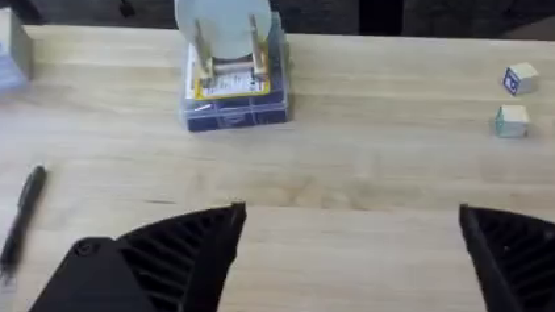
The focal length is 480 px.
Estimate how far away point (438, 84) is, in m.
0.662
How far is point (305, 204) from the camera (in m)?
0.542
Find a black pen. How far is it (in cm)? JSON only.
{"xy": [9, 257], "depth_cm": 49.6}
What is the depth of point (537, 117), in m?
0.621
